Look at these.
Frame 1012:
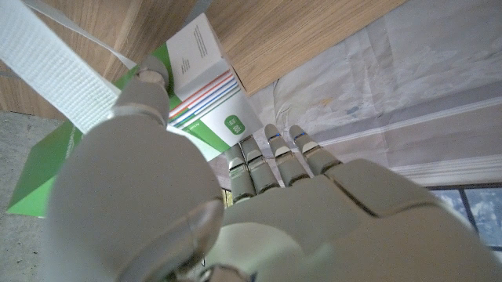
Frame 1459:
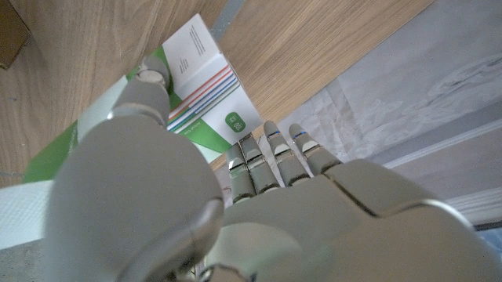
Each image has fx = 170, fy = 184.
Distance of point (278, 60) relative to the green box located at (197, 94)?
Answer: approx. 25.7 centimeters
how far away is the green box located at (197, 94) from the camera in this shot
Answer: approx. 10.9 centimeters
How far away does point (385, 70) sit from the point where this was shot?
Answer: approx. 32.3 centimeters
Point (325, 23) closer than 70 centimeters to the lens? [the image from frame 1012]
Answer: yes
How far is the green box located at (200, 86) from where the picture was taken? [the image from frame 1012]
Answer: approx. 10.7 centimeters
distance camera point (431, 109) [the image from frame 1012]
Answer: approx. 26.3 centimeters
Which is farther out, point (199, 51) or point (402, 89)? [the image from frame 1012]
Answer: point (402, 89)
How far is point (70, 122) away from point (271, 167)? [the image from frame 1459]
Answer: approx. 43.2 centimeters
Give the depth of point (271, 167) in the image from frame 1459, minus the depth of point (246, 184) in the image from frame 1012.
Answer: 33.8 centimeters
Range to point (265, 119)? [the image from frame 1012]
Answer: approx. 50.3 centimeters
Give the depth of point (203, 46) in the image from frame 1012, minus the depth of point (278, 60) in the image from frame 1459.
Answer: -21.3 centimeters
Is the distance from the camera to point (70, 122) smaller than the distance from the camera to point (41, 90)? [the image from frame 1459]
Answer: no
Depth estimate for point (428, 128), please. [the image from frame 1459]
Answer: approx. 25.8 centimeters
